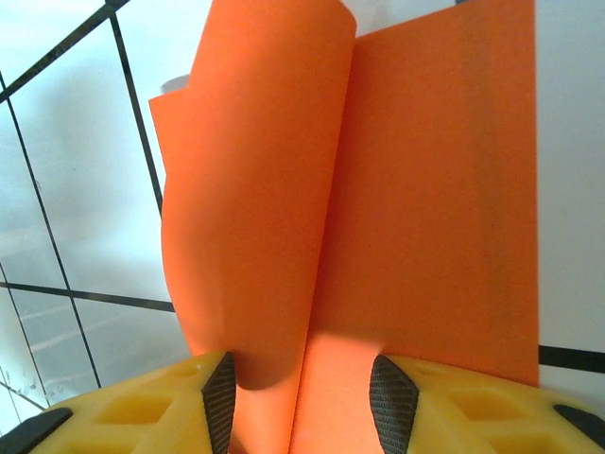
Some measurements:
Camera-to-spot at pixel (86, 263) range? Use cm.
16.1 centimeters

Roughly how much farther back than the spot at pixel (262, 176) is the spot at pixel (85, 265)? Use cm.
8.5 centimeters

Please determine how far apart the spot at pixel (370, 159) and the spot at pixel (86, 263) are. Use cm.
14.1 centimeters

